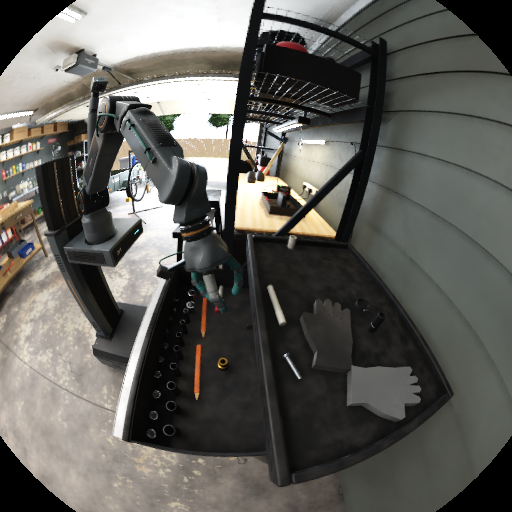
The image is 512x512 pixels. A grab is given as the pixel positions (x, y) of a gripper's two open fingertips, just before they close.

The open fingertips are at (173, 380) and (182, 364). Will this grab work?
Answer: Yes

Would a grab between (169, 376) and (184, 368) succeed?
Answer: Yes

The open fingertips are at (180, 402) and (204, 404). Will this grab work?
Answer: No

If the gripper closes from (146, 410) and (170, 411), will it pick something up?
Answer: No

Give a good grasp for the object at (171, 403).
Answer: [[169, 414], [180, 401]]

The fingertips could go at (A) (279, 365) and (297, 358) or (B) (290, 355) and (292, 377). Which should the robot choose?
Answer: A

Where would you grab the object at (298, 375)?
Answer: [[280, 371], [301, 360]]

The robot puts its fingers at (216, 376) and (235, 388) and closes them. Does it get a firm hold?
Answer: No

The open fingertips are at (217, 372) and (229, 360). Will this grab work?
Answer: Yes

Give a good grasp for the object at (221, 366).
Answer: [[214, 366], [232, 366]]

